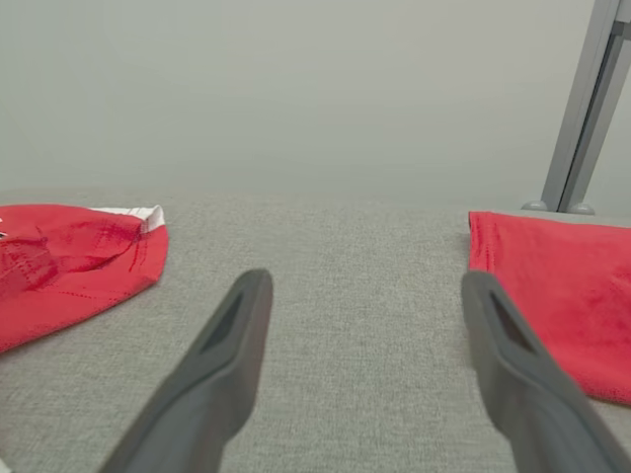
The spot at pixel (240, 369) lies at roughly eight centimetres from the camera.
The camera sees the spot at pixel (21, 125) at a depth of seventy-five centimetres.
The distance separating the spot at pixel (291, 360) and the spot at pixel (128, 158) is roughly sixty centimetres.
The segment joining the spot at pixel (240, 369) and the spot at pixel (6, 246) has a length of twenty-four centimetres.
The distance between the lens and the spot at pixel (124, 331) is twenty-seven centimetres.
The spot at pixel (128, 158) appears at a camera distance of seventy-five centimetres.
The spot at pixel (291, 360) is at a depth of twenty-four centimetres.
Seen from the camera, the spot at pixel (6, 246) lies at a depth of twenty-seven centimetres.
